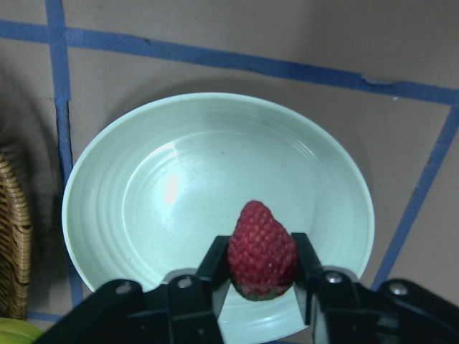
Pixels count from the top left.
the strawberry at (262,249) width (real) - 1.1 in
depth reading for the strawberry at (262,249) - 5.3 in
